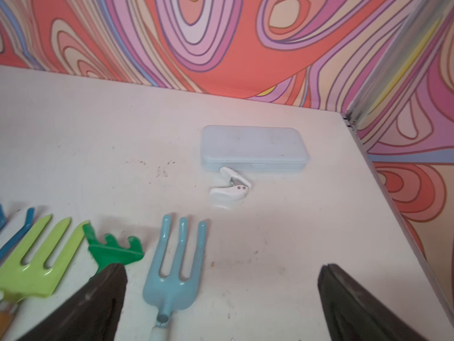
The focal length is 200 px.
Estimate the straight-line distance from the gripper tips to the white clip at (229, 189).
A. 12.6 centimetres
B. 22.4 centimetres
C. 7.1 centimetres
B.
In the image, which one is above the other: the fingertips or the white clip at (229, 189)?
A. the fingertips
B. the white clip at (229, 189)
B.
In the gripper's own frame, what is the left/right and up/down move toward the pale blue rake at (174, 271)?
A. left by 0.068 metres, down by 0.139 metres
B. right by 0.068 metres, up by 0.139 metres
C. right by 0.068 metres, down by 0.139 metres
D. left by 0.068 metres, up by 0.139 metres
A.
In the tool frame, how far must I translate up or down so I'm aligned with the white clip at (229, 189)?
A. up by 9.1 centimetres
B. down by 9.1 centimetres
B.
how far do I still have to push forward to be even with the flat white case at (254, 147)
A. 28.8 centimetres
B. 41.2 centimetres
A.
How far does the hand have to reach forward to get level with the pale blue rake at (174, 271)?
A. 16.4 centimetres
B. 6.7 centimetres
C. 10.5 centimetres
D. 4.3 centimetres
C.
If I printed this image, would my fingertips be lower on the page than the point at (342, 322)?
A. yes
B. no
B.
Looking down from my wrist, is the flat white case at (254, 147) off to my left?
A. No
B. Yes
A.
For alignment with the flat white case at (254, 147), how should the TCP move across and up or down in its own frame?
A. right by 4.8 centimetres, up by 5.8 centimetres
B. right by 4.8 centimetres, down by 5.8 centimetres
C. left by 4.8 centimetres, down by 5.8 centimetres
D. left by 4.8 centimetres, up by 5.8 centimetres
B.
